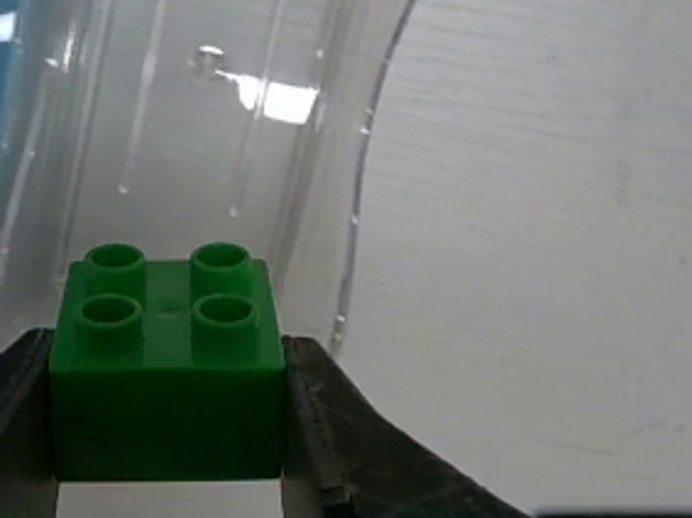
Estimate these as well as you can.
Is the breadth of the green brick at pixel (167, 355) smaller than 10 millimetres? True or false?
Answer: false
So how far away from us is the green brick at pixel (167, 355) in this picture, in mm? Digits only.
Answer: 127
